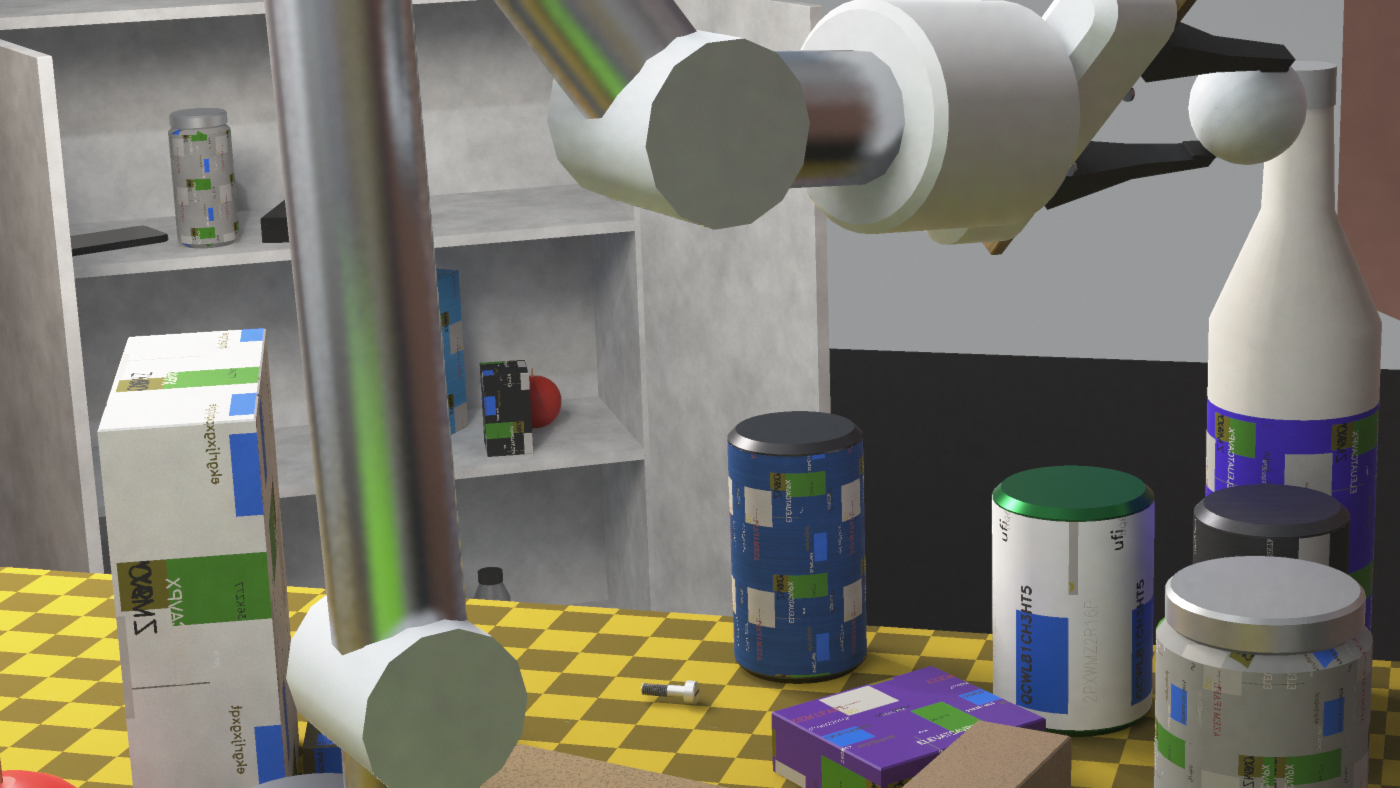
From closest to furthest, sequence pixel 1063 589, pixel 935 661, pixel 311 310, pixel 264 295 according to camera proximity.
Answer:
pixel 311 310 < pixel 1063 589 < pixel 935 661 < pixel 264 295

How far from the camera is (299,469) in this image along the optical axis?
2.953m

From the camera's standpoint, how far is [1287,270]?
44.20 inches

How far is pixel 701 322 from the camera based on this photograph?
111.44 inches

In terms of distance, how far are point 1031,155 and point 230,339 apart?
0.481 m

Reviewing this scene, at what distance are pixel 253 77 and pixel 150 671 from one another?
2074 mm

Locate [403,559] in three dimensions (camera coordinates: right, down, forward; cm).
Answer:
(-8.4, 4.7, 72.6)

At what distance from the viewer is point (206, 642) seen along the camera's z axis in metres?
1.024

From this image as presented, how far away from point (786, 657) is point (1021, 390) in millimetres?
4081

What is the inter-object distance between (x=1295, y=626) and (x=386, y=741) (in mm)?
394

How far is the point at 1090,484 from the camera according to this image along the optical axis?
117.9cm

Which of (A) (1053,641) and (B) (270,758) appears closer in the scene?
(B) (270,758)

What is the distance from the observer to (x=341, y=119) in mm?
690

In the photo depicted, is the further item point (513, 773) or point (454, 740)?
point (513, 773)

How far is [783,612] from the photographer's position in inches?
48.67

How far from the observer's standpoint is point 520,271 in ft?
10.353

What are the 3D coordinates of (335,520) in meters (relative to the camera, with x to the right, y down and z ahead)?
(-0.104, 0.036, 0.727)
